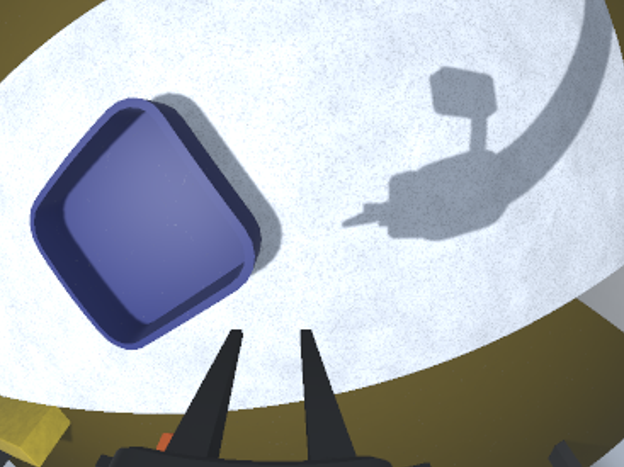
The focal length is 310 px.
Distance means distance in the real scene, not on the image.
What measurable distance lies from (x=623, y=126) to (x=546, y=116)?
0.596 feet

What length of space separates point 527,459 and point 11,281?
117.75 inches

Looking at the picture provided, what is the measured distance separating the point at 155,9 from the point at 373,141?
0.247m

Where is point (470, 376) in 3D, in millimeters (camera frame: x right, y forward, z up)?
(697, 1128, -631)

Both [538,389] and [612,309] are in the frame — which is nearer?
[612,309]

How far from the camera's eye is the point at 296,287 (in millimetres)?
296

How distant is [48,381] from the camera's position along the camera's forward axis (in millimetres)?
348

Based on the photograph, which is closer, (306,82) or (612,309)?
(306,82)

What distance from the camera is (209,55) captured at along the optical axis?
0.229 m

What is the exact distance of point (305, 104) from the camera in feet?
0.807

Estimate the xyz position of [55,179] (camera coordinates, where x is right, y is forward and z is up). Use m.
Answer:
(-0.239, 0.212, 0.047)

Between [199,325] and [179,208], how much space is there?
13.0cm

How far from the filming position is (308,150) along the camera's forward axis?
0.258m

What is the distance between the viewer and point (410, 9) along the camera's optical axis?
0.722ft

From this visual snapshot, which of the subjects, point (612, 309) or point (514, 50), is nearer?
point (514, 50)

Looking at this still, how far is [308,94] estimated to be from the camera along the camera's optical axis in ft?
0.799

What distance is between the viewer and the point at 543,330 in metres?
1.087
